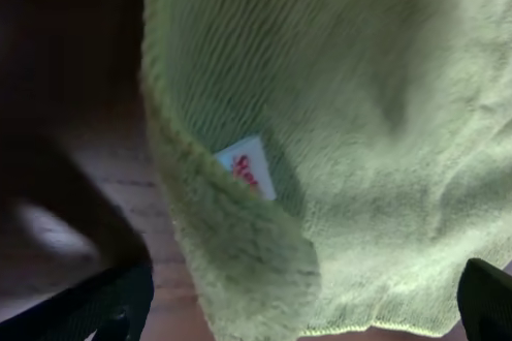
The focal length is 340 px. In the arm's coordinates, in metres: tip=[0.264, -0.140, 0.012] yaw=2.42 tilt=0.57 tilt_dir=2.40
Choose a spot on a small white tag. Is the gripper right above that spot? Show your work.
Small white tag: pixel (243, 160)
Going straight down, the gripper lands at: (260, 227)
Gap right in the picture ≈ -0.005 m
Gap up in the picture ≈ 0.027 m
Picture right, in the arm's axes = (cos(yaw), sin(yaw)) = (cos(2.42), sin(2.42)) = (-0.751, 0.661)
Picture up, in the arm's axes = (-sin(yaw), cos(yaw)) = (-0.661, -0.751)
Move = gap right × picture right + gap up × picture up = -0.005 × (-0.751, 0.661) + 0.027 × (-0.661, -0.751) = (-0.014, -0.024) m
Goal = tip + move = (0.264, -0.140) + (-0.014, -0.024) = (0.250, -0.164) m
Length of the move = √((-0.014)² + (-0.024)²) = 0.028 m
Lined up (within 0.02 m)? 0.028 ≥ 0.02, so no
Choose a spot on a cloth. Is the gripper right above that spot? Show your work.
Cloth: pixel (410, 78)
Going straight down, the gripper lands at: (260, 227)
Gap right in the picture ≈ 0.060 m
Gap up in the picture ≈ 0.044 m
Picture right, in the arm's axes = (cos(yaw), sin(yaw)) = (cos(2.42), sin(2.42)) = (-0.751, 0.661)
Picture up, in the arm's axes = (-sin(yaw), cos(yaw)) = (-0.661, -0.751)
Move = gap right × picture right + gap up × picture up = 0.060 × (-0.751, 0.661) + 0.044 × (-0.661, -0.751) = (-0.074, 0.007) m
Goal = tip + move = (0.264, -0.140) + (-0.074, 0.007) = (0.190, -0.133) m
Length of the move = √((-0.074)² + 0.007²) = 0.074 m
Lined up (within 0.02 m)? 0.074 ≥ 0.02, so no
